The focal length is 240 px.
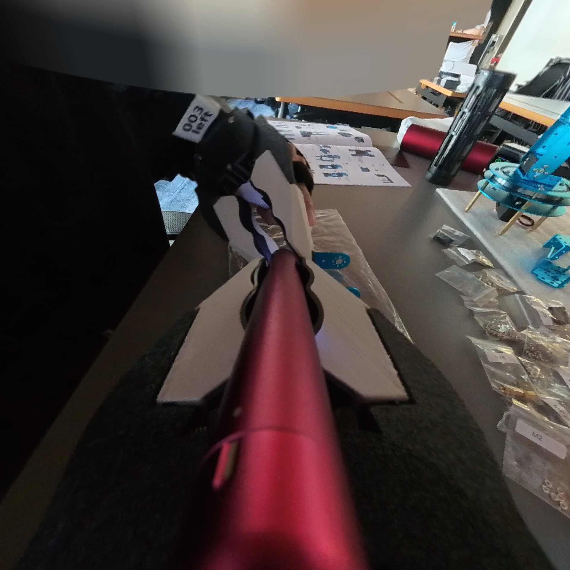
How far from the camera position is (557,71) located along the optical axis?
7.551 feet

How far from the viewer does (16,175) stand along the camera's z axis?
16.6 cm

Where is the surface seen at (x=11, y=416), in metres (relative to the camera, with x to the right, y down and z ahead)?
(-0.204, 0.098, 0.178)

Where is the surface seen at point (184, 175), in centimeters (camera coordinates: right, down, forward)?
(-16.0, -17.4, 38.2)

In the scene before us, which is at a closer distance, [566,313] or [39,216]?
[39,216]

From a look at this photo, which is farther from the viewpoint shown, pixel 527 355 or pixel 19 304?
pixel 527 355

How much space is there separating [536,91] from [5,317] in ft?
13.22

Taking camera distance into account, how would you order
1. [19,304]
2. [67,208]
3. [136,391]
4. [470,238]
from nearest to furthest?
[136,391], [19,304], [67,208], [470,238]

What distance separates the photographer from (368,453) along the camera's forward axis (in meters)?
0.05

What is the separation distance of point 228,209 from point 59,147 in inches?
5.44

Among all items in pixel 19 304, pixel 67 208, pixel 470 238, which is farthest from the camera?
pixel 470 238

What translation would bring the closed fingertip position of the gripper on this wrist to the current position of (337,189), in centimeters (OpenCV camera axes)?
(9.9, -16.5, 29.7)

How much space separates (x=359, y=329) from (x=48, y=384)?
0.26 m

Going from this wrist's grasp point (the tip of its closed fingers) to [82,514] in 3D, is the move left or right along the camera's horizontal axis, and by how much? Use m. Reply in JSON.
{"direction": "left", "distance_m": 0.036}

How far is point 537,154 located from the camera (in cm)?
34.7

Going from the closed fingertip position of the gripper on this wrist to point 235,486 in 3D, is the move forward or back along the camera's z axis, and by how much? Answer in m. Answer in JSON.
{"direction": "back", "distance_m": 0.108}

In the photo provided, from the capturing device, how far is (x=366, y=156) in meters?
0.57

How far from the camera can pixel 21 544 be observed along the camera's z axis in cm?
12.6

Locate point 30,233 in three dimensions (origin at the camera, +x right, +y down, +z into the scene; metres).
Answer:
(-0.192, -0.039, 0.181)

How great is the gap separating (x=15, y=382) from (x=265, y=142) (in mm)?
262

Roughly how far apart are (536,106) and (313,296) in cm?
235.4

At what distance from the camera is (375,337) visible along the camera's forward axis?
0.265 ft

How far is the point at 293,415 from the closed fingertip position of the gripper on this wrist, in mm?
112

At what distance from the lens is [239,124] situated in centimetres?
19.6

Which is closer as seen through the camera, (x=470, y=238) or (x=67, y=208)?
(x=67, y=208)

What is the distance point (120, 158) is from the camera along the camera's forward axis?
241mm

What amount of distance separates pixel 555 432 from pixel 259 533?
26.3 centimetres
